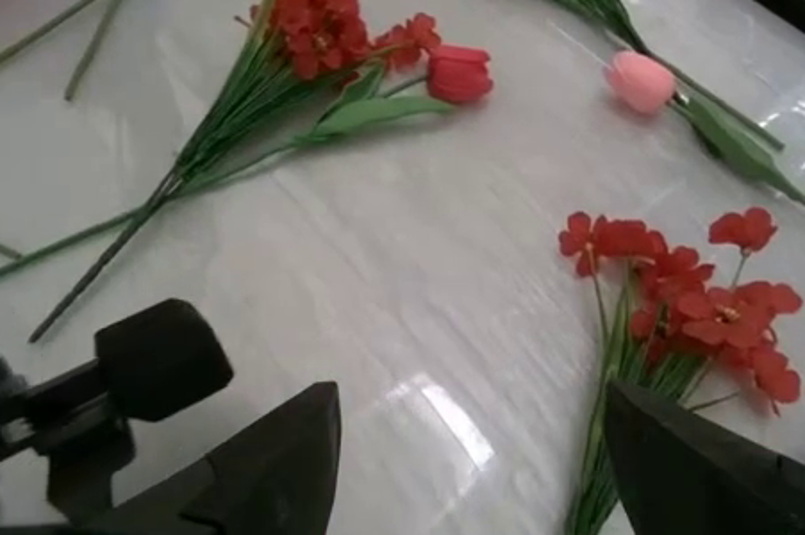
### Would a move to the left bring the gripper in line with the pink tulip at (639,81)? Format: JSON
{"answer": false}

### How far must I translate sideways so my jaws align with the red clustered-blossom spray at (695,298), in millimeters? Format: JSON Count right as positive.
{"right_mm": 130}

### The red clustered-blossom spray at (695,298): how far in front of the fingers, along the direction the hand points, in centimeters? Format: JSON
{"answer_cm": 18.2}

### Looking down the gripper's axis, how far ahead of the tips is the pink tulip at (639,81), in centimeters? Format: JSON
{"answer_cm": 32.1}

